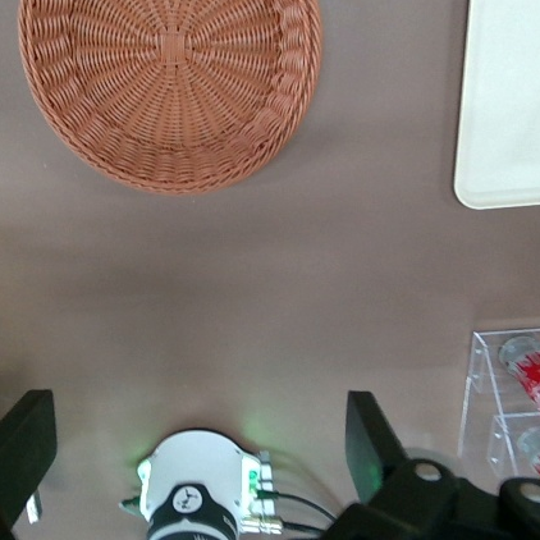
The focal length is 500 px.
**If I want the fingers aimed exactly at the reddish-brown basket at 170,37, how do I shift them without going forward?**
Left 2.3 inches, then up 7.9 inches

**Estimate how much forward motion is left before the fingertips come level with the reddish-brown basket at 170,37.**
15.3 inches

